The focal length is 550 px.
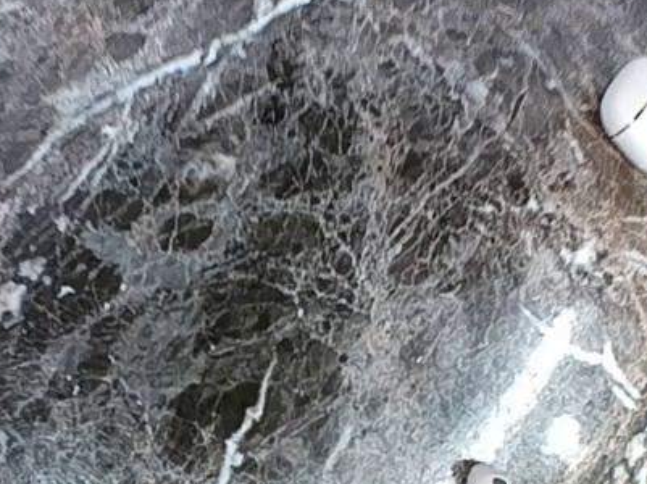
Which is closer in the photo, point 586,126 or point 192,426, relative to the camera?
point 192,426

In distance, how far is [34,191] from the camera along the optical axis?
7.37 inches

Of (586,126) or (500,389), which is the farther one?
(586,126)

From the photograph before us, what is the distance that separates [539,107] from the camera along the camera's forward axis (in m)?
0.227

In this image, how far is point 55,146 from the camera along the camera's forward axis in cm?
19.2

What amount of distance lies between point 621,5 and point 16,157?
302 mm

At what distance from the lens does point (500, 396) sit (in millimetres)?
196

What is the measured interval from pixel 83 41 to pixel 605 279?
237 mm

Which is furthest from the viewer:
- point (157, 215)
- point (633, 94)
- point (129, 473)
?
point (633, 94)

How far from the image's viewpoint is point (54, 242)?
0.184m

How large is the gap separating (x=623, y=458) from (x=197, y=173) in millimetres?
207

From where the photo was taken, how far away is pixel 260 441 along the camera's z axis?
18.0 cm

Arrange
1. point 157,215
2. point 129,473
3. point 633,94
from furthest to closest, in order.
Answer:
point 633,94 → point 157,215 → point 129,473

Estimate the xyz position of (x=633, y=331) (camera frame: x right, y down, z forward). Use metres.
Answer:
(0.134, 0.035, 0.211)

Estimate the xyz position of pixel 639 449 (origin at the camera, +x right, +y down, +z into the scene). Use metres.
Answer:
(0.138, 0.083, 0.200)

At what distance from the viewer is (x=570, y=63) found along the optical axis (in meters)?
0.236

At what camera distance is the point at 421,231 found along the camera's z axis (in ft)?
0.673

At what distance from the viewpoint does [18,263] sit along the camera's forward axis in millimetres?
180

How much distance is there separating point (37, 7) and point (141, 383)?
6.58 inches

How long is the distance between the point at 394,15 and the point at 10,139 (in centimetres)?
16.7

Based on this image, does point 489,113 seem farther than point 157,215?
Yes

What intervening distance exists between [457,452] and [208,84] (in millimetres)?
167

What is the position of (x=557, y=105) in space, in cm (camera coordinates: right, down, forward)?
(10.5, -6.1, 22.9)
